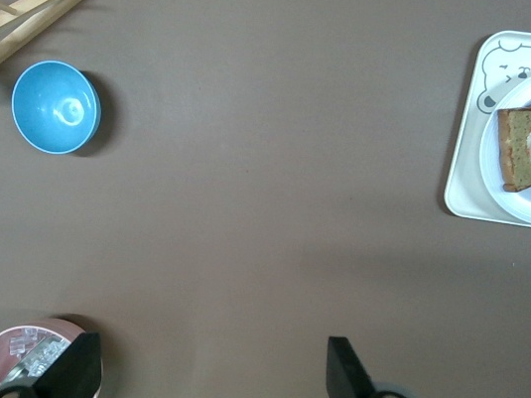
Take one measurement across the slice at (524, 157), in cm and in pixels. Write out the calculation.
True span: about 10.9 cm
Opposite edges: (524, 108), (524, 189)
Apparent span = 189 - 108 = 81 px
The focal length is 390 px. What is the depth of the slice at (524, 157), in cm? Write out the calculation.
Depth = focal length * true span / apparent span = 390 * 10.9 / 81 = 52.5 cm
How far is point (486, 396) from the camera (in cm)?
63.2
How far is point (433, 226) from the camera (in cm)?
59.5
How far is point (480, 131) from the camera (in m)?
0.564
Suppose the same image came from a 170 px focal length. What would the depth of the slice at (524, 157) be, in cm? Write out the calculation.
Depth = focal length * true span / apparent span = 170 * 10.9 / 81 = 22.9 cm
